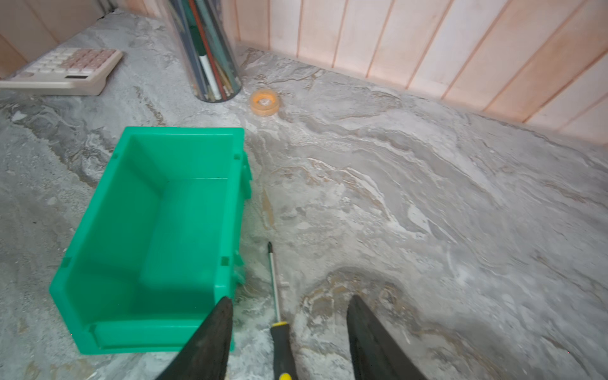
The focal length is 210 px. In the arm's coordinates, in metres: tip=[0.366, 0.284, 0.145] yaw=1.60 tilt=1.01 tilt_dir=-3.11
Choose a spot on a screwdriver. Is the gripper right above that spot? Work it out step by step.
Screwdriver: at (278, 313)
Spot straight below the gripper: (288, 317)
Error right in the image ≈ -0.010 m
Error up in the image ≈ 0.003 m
Image right, in the arm's axes = (cos(yaw), sin(yaw)) = (cos(1.60), sin(1.60)) = (-0.029, 1.000)
Image up, in the arm's axes = (-sin(yaw), cos(yaw)) = (-1.000, -0.029)
Move = error right × image right + error up × image up = -0.010 × (-0.029, 1.000) + 0.003 × (-1.000, -0.029) = (-0.003, -0.010) m
Target = tip + move = (0.366, 0.284) + (-0.003, -0.010) = (0.363, 0.274) m
Distance to move = √((-0.003)² + (-0.010)²) = 0.010 m
Lined up (within 0.02 m)? 0.010 < 0.02, so yes
